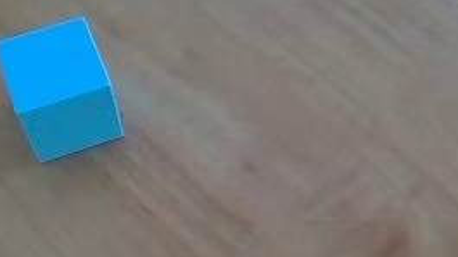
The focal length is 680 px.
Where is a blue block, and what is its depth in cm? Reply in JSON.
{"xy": [52, 69], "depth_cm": 21.2}
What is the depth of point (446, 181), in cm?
23.3
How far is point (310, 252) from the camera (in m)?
0.22
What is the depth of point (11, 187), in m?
0.23
